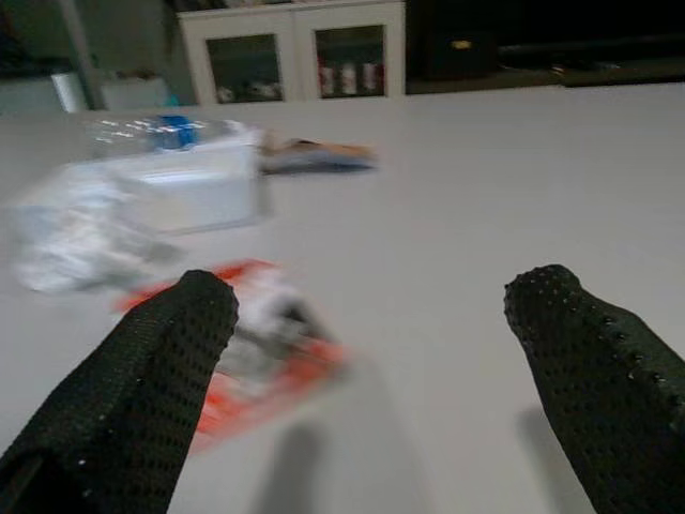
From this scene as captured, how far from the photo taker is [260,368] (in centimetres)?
16.2

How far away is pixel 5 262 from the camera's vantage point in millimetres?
261

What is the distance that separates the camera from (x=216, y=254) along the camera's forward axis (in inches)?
10.16

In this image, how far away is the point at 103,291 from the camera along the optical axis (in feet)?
0.742

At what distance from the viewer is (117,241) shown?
0.802ft

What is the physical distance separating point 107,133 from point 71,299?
8.27 inches

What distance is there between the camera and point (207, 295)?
0.087 metres

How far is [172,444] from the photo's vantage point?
0.239 feet

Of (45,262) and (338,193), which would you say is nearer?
(45,262)

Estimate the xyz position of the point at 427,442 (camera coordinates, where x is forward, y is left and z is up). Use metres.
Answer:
(0.136, -0.027, -0.061)

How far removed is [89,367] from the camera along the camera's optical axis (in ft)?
0.209

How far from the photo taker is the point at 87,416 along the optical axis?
5.7 centimetres

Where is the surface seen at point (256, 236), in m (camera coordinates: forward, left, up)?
(0.276, 0.056, 0.011)

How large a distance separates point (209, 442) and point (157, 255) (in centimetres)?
14.9

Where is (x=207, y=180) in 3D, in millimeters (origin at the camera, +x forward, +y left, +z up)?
(284, 90, 48)

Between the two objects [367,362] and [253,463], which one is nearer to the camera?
[253,463]

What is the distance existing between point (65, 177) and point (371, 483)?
1.056 ft

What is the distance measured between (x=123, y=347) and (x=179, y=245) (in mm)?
217

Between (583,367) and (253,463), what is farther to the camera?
(253,463)

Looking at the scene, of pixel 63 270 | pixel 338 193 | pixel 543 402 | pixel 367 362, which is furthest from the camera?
pixel 338 193

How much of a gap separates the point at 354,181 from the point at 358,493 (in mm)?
260

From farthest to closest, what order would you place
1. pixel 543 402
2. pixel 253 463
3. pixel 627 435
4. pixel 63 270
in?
pixel 63 270
pixel 253 463
pixel 543 402
pixel 627 435

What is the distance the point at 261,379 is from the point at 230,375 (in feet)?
0.041
